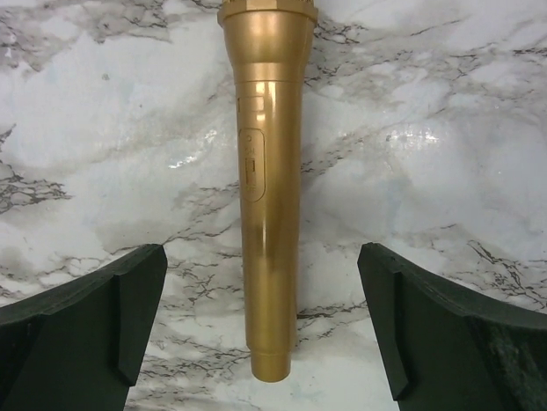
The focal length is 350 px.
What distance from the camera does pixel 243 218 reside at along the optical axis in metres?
0.191

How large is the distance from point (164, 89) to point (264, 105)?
3.04 inches

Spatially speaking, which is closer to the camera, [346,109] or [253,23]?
[253,23]

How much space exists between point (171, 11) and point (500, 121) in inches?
7.86

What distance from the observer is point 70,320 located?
8.2cm

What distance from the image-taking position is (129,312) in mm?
113

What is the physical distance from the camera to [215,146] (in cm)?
21.2

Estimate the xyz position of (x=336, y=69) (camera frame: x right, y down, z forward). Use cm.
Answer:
(3.6, -7.8, 19.7)

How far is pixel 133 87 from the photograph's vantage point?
0.212m

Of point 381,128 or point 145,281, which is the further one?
point 381,128

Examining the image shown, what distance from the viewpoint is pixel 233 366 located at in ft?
0.776

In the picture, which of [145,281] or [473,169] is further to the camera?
[473,169]

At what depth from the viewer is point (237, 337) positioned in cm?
23.2

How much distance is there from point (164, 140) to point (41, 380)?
0.538 feet

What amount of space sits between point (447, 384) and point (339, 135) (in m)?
0.152

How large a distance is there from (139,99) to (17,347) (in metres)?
0.177

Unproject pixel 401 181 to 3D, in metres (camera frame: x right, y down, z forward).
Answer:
(0.076, -0.014, 0.203)

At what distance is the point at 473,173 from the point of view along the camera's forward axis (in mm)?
198

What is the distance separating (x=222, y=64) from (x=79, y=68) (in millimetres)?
91

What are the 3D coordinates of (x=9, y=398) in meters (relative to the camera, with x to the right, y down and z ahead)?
(-0.050, 0.037, 0.065)

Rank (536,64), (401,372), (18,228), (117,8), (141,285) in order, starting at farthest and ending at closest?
(18,228) → (117,8) → (536,64) → (141,285) → (401,372)

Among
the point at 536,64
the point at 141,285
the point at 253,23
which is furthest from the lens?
the point at 536,64

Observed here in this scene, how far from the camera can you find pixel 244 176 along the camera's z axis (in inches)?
7.19
